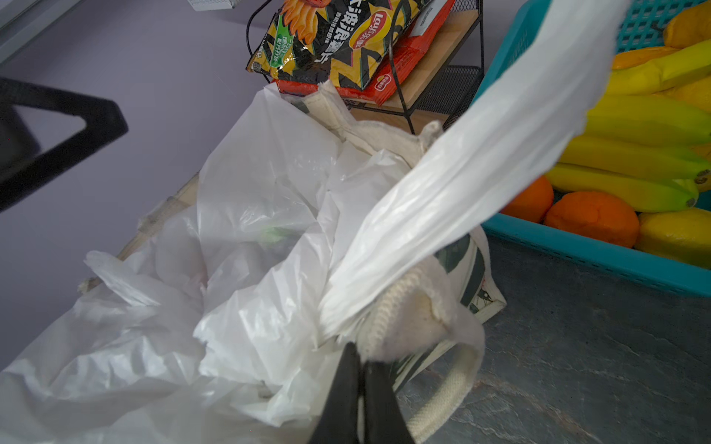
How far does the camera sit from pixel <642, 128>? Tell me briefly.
Pixel <642, 128> sits 8.4 inches from the camera.

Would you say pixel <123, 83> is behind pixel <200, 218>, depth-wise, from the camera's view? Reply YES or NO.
YES.

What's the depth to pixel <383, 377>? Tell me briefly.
Pixel <383, 377> has a depth from the camera of 2.9 inches.

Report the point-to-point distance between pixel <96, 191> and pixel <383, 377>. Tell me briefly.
Measured in 3D, the distance from pixel <96, 191> to pixel <383, 377> is 22.5 inches.

